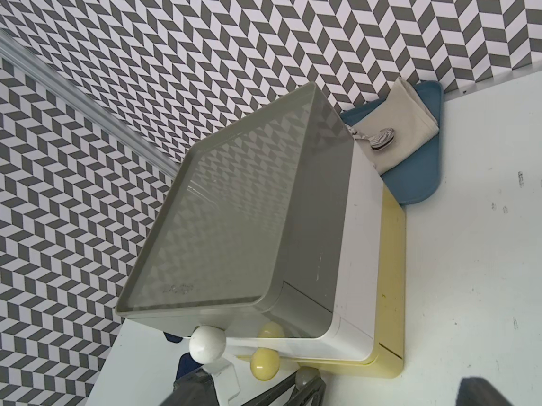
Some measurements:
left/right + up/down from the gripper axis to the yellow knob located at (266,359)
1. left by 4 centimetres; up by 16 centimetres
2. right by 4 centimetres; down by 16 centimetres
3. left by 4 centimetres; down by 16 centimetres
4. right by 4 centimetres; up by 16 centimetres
3

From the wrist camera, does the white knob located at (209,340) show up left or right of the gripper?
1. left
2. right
1

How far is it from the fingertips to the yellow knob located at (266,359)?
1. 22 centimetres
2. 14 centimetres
1

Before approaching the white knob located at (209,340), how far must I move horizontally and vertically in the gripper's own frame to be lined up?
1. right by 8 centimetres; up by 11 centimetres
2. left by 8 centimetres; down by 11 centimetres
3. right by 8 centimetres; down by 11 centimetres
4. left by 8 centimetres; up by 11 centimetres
2

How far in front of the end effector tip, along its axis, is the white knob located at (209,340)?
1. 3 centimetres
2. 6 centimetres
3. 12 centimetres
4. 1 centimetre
3

